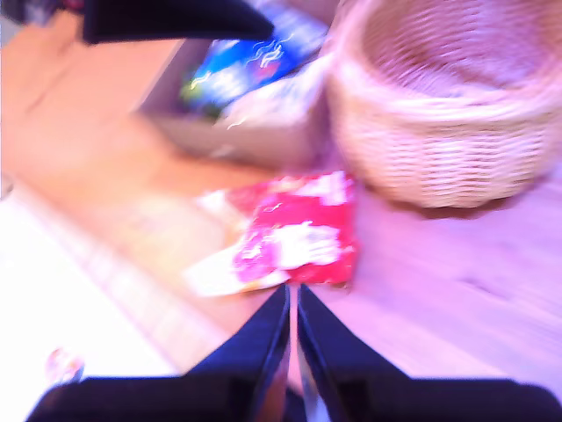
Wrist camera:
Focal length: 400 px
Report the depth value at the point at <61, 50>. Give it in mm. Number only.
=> 697
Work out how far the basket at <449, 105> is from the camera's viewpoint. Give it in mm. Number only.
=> 238
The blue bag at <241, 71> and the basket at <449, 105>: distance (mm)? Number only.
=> 267
